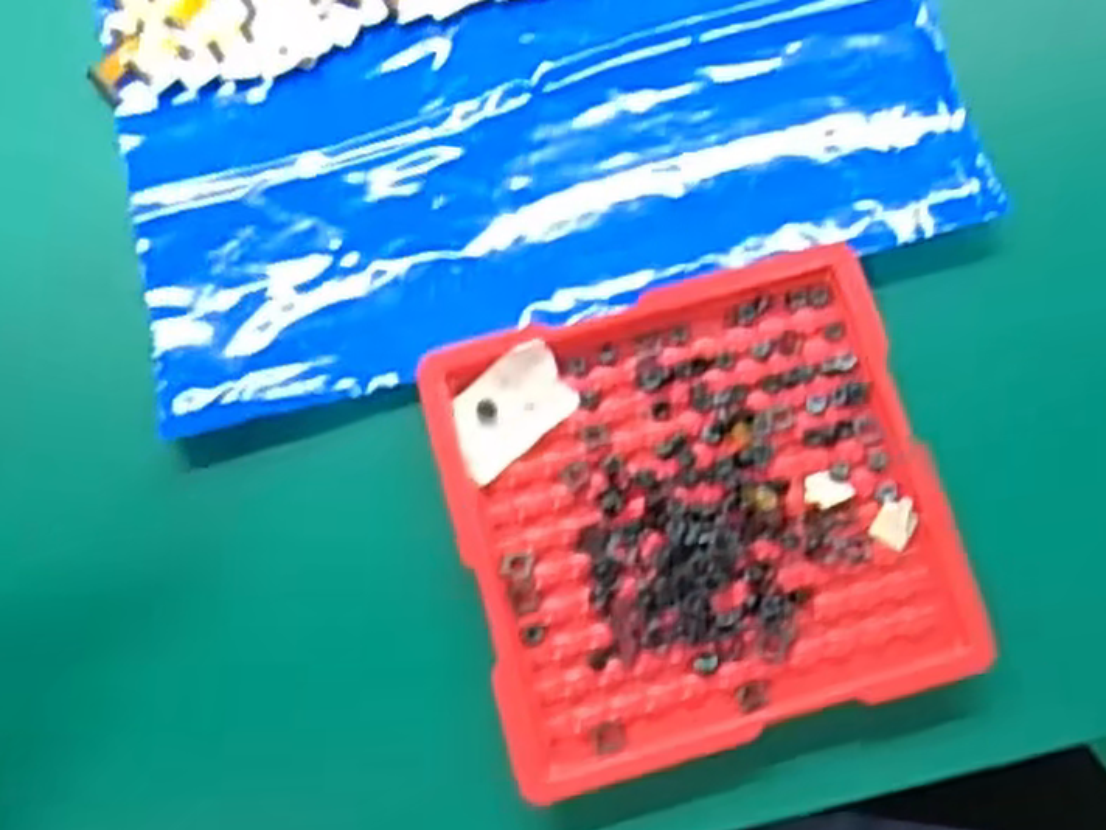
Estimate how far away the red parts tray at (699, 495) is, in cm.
24.7
